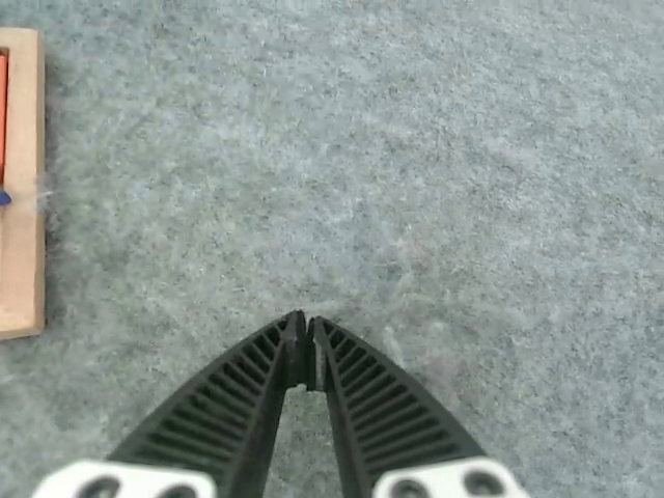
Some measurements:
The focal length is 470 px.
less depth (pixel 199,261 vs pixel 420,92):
pixel 199,261
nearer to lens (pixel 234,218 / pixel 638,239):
pixel 234,218
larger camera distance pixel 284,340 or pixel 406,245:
pixel 406,245
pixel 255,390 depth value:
11 centimetres
